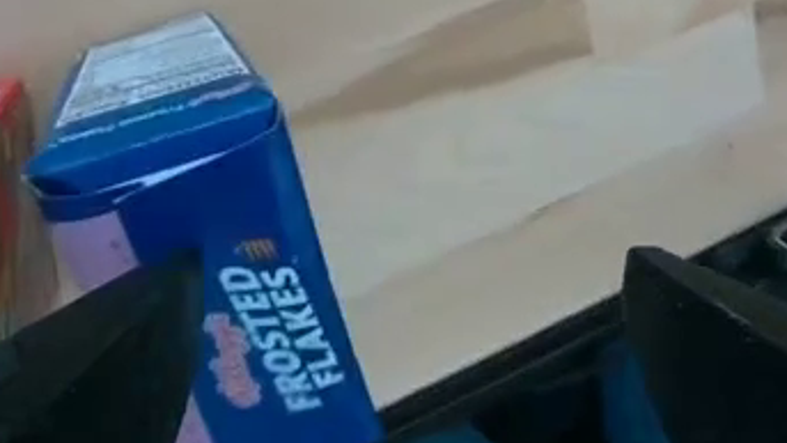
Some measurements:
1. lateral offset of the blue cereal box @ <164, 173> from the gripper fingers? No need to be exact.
0.04 m to the left
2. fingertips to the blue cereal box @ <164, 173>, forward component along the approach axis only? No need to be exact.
0.01 m
